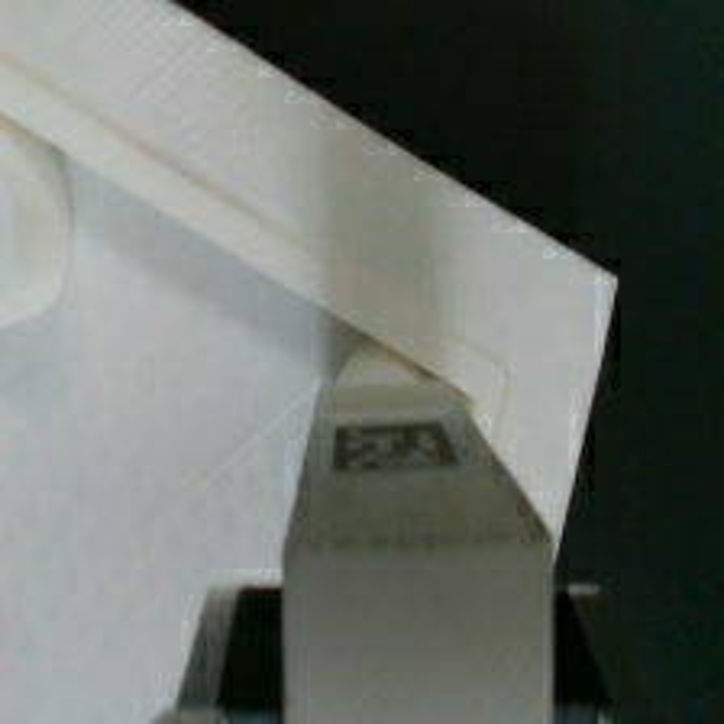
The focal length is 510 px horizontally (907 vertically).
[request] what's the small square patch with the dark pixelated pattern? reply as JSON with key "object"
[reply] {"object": "fiducial marker"}
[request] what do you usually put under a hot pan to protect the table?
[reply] A trivet
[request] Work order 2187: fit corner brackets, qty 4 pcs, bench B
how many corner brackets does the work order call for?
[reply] 4 pcs
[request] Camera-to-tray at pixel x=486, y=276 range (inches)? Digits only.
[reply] 4.9
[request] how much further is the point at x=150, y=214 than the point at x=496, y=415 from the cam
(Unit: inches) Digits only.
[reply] 0.9
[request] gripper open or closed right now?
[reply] It's closed on a pale block.
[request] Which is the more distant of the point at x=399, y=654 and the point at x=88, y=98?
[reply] point at x=88, y=98
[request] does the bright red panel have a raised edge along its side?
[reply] The panel is white rather than red, and it does have a raised edge.
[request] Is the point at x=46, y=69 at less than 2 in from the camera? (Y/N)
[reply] N
